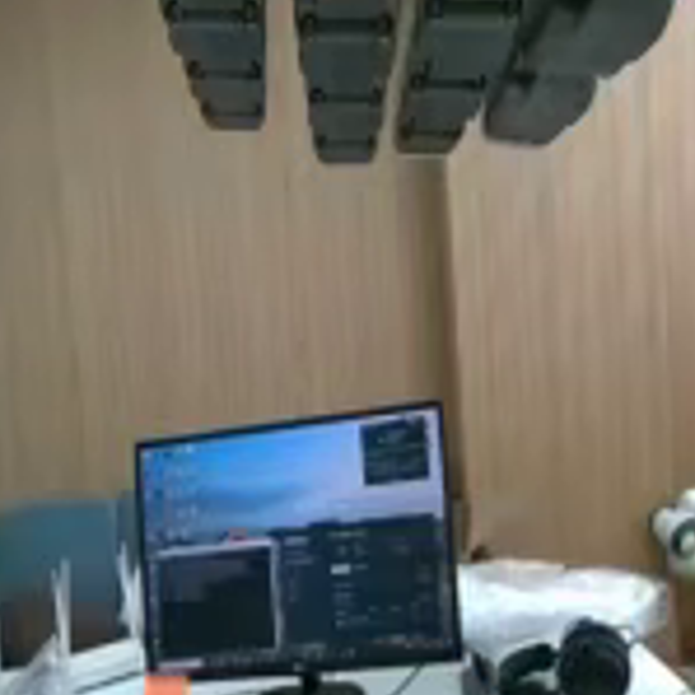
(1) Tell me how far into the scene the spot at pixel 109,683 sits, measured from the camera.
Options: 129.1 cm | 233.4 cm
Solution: 129.1 cm
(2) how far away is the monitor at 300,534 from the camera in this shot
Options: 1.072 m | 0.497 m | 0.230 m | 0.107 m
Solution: 1.072 m
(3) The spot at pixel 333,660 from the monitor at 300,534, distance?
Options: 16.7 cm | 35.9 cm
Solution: 16.7 cm
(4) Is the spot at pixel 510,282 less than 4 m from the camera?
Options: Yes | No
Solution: Yes
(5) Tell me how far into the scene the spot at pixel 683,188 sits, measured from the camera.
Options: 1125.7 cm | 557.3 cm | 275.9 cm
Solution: 275.9 cm
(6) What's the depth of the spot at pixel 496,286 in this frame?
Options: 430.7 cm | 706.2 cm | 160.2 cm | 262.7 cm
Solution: 262.7 cm
